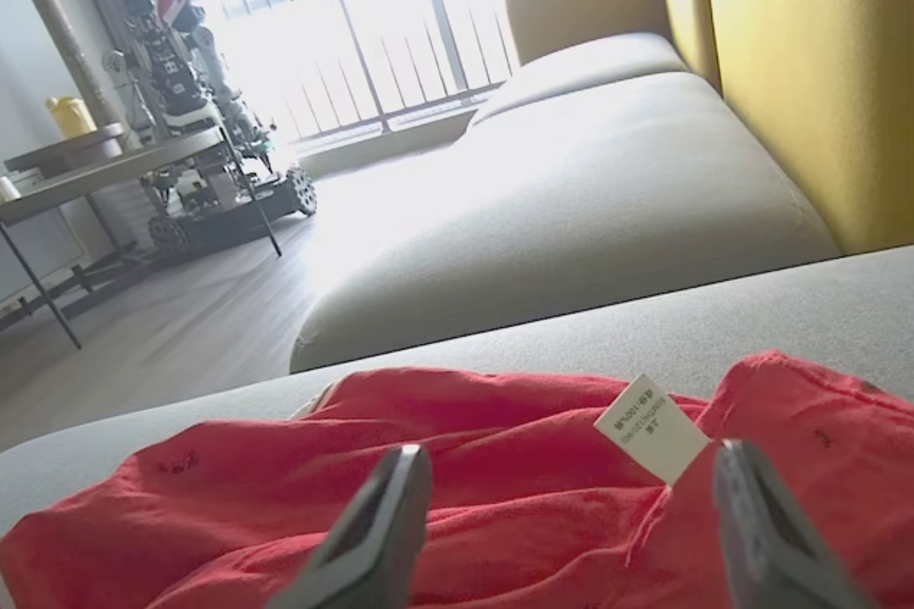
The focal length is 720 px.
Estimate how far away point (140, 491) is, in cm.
30.8
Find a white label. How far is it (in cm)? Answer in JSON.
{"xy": [645, 421], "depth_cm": 21.5}
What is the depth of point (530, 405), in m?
0.305
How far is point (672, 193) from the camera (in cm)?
71.8
